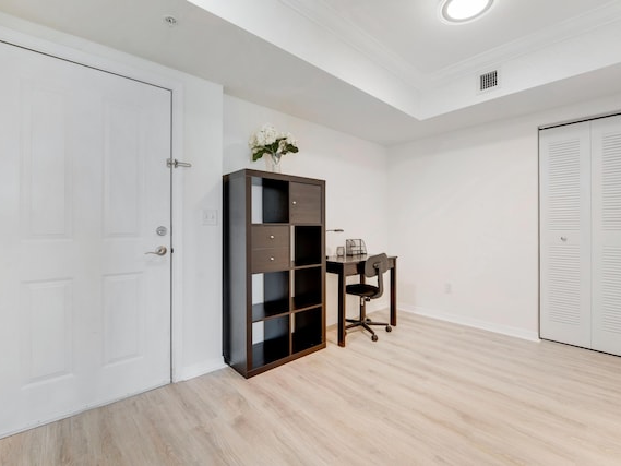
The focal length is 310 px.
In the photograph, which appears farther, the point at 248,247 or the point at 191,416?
the point at 248,247

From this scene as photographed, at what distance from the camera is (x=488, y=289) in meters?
3.43

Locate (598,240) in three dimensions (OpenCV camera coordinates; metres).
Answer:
(2.61, 0.07, 2.76)

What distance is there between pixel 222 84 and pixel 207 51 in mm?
455

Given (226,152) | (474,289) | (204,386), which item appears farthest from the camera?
(474,289)

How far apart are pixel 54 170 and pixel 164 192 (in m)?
0.60

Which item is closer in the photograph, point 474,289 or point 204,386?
point 204,386

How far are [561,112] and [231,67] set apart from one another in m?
3.03

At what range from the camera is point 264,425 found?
1.80 m

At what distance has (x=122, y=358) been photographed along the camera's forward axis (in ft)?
6.85

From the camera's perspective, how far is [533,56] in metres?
2.54

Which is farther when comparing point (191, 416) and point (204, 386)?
point (204, 386)

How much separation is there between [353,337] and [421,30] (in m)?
2.78

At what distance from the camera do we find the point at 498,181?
3352mm

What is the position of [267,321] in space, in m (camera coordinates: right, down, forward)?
(-0.39, 0.82, 2.92)

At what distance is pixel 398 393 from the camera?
83.3 inches

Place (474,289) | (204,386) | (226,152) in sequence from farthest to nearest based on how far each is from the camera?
1. (474,289)
2. (226,152)
3. (204,386)

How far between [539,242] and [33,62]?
13.8 ft

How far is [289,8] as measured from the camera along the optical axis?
2062mm

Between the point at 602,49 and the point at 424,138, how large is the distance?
6.20 ft

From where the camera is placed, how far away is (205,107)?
2.45 metres

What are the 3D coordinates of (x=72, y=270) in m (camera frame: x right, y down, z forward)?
(-1.43, 0.22, 1.92)

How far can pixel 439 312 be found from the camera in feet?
12.5
